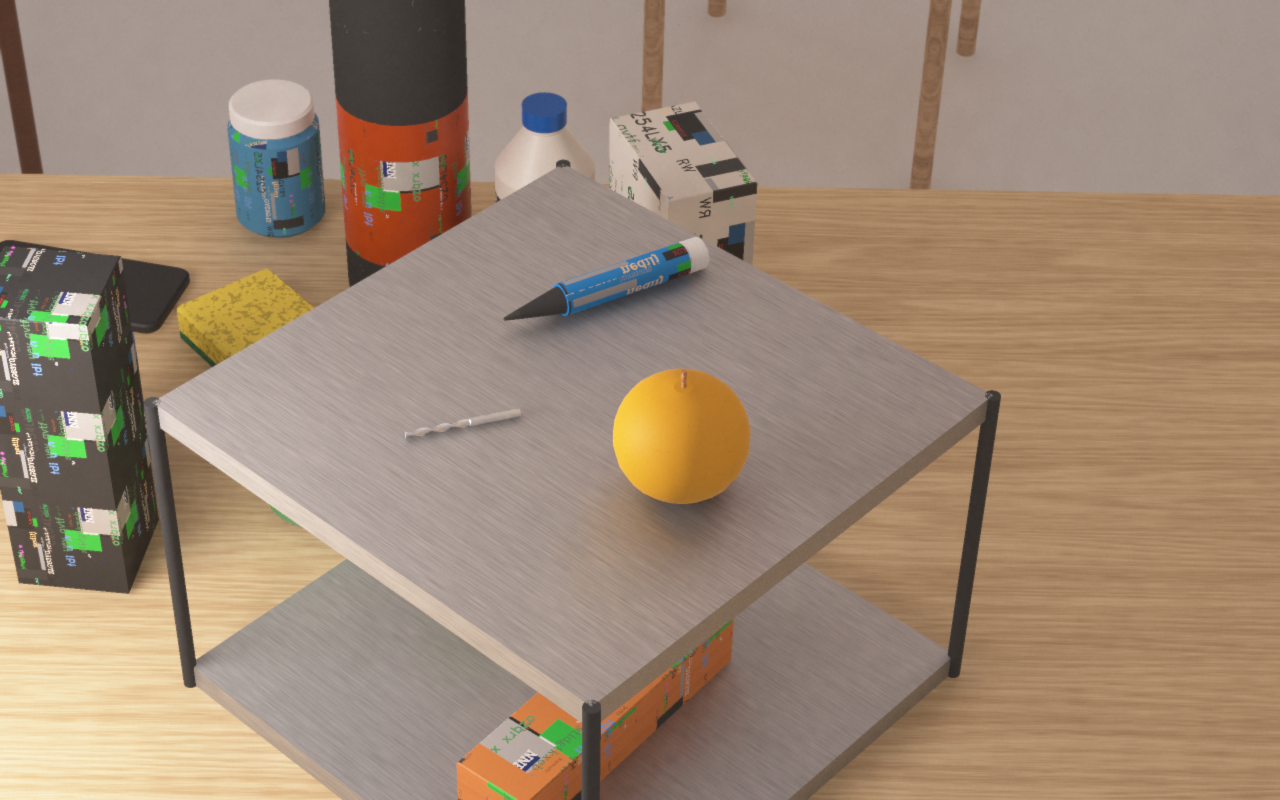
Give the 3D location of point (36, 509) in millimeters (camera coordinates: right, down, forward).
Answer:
(-355, 64, 1420)

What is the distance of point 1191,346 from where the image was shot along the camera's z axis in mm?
1666

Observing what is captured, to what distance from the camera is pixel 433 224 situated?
1.63 meters

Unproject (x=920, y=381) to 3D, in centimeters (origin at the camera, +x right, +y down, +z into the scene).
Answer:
(15.0, -1.0, 129.4)

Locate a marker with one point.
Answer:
[617,280]

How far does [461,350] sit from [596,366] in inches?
2.92

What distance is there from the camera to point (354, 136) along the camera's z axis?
159.6 centimetres

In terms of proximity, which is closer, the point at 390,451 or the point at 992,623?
the point at 390,451

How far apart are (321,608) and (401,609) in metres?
0.05

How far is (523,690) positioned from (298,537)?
8.02 inches

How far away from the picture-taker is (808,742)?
4.445 ft

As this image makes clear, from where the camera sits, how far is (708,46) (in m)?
3.58

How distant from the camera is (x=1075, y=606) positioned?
1465 mm

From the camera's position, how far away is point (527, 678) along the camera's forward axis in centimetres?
113.4

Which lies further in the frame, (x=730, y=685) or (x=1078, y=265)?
(x=1078, y=265)

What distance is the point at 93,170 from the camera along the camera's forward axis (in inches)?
129.64

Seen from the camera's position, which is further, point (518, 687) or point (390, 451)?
point (518, 687)

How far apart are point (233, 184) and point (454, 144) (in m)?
0.21

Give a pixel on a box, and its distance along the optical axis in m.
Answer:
(72, 422), 1.373 m
